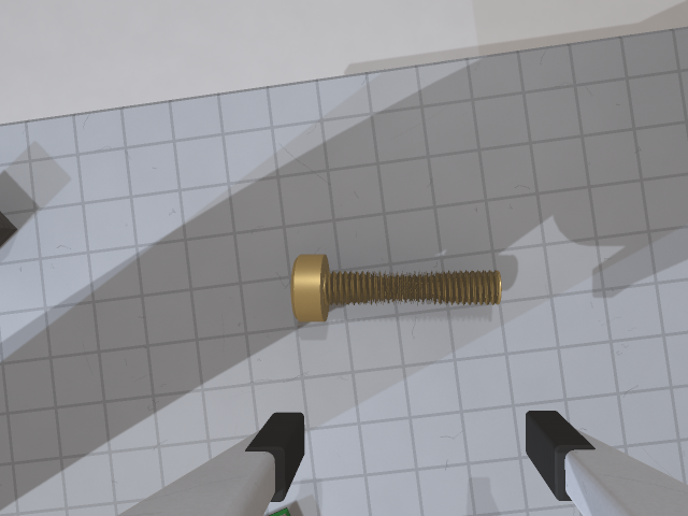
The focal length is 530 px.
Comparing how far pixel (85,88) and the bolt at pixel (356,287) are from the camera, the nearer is the bolt at pixel (356,287).
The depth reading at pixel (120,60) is 117.5 centimeters.
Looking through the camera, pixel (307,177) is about 25.7 centimeters away.
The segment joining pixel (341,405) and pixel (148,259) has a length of 11.7 centimeters.
